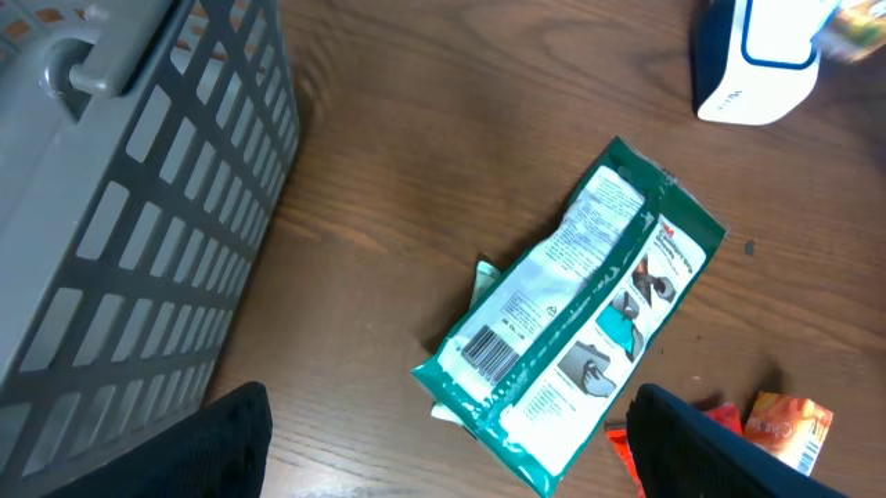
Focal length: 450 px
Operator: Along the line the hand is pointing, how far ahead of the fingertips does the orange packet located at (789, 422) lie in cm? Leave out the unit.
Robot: 18.2
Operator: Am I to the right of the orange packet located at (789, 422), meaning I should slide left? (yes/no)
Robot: No
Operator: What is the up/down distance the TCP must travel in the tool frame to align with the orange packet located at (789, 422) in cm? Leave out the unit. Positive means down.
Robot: 20.2
